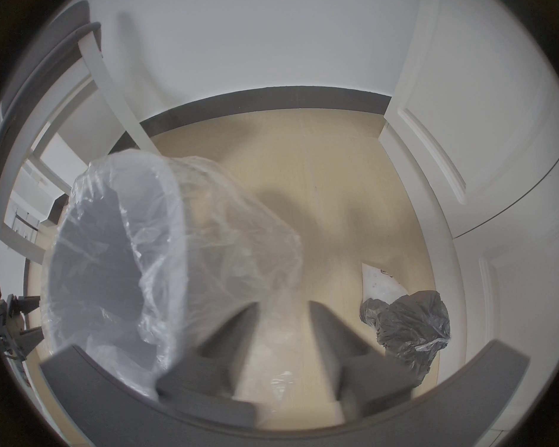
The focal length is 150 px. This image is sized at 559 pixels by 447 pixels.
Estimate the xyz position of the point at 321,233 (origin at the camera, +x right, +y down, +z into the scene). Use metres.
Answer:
(0.086, 0.021, 0.310)

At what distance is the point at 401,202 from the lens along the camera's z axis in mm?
332

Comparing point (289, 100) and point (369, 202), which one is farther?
point (289, 100)

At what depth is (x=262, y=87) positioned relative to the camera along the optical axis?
448 millimetres

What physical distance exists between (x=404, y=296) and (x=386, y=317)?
37mm

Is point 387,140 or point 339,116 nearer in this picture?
point 387,140

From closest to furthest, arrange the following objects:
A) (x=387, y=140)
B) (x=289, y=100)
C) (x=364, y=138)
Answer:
(x=387, y=140) < (x=364, y=138) < (x=289, y=100)

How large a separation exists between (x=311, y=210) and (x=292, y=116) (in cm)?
40.9

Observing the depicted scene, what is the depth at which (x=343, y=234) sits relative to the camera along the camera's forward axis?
30.7 centimetres

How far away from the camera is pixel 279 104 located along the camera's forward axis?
0.511 m

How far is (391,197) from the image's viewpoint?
1.114 feet

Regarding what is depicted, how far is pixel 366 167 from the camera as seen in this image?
382 millimetres

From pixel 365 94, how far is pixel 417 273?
653mm

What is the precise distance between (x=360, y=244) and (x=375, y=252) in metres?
0.038

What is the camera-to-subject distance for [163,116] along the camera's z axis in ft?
1.564

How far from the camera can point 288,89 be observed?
1.504 feet

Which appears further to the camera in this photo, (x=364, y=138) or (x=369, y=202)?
(x=364, y=138)

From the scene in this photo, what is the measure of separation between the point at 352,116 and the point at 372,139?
15.5cm

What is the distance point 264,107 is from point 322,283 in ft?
2.104

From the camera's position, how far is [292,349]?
223mm

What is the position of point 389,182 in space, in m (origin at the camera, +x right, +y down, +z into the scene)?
(0.303, -0.113, 0.358)

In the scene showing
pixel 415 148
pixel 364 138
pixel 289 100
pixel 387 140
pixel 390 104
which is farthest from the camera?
pixel 289 100

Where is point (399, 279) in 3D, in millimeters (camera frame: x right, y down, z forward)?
(251, 117, 258)
